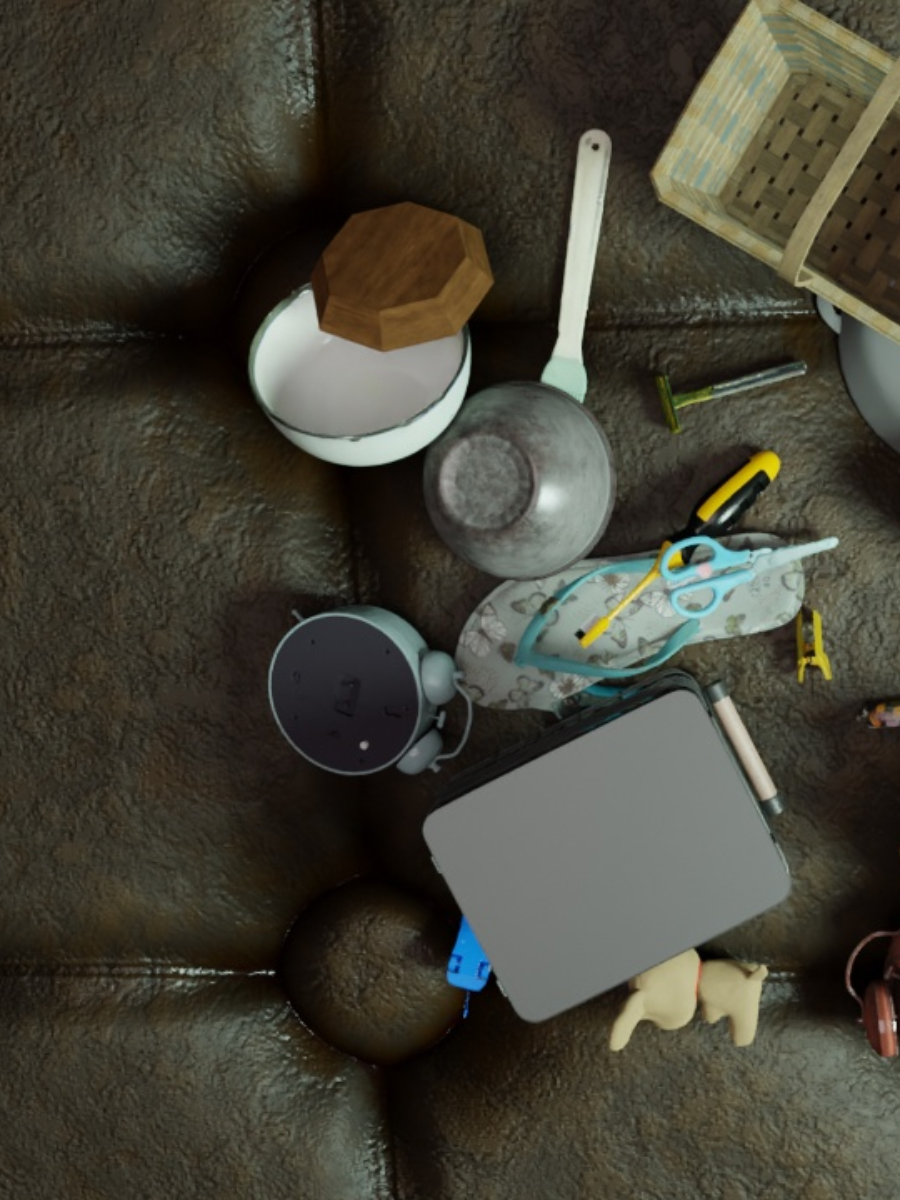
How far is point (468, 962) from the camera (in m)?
1.179
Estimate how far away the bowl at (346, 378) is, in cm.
106.8
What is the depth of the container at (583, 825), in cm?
107.3
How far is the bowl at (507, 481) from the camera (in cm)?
107.8
